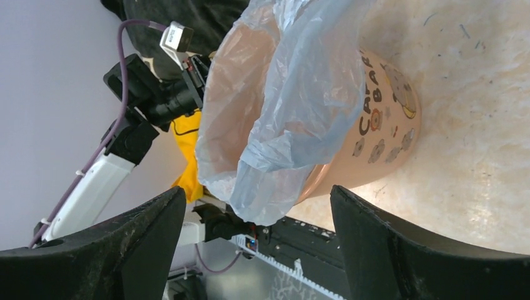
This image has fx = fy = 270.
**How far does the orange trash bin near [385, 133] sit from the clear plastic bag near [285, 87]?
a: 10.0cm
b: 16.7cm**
b

